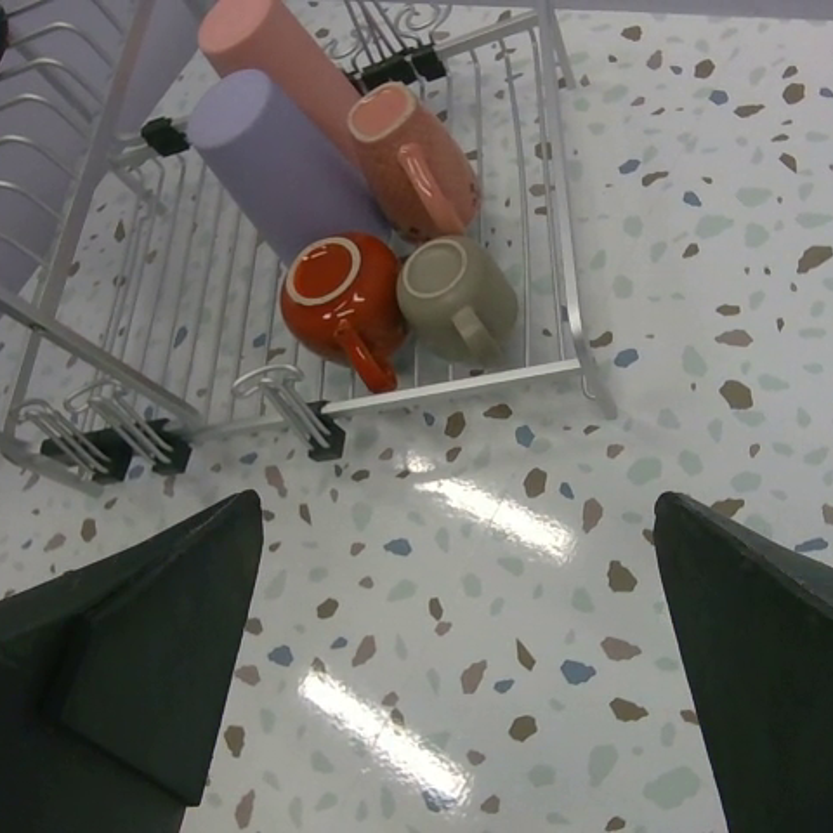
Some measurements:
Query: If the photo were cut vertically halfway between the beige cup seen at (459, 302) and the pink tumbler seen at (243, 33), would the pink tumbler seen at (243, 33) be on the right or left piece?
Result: Left.
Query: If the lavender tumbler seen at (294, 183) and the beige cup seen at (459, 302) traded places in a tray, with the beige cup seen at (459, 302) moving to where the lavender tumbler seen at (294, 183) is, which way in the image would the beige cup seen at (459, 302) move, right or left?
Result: Left.
